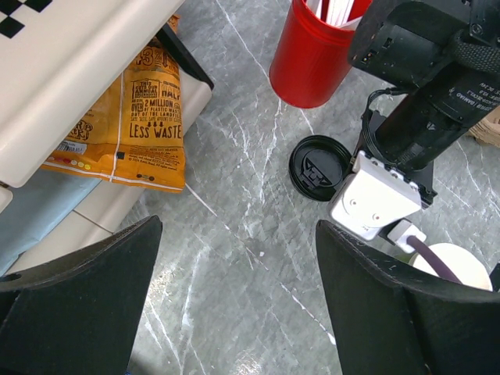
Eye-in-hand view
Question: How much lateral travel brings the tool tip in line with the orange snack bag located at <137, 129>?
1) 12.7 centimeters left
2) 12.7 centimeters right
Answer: 1

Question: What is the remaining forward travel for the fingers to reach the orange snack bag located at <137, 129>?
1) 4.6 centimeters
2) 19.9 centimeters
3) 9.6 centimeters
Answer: 2

